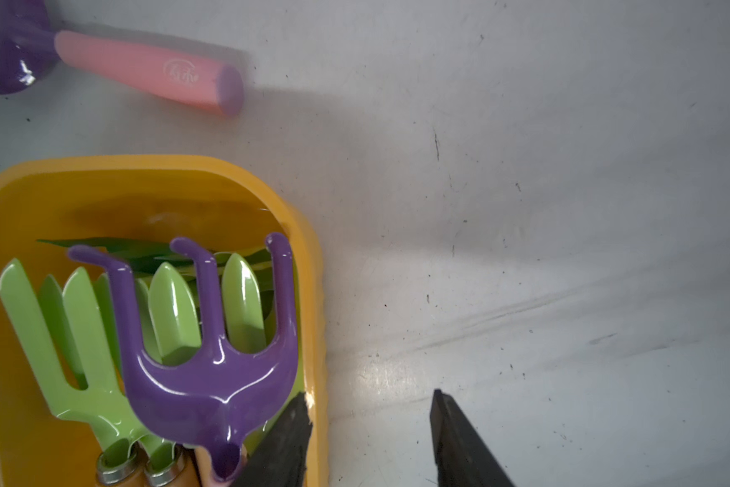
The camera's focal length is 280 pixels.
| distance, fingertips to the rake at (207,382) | 7 centimeters |
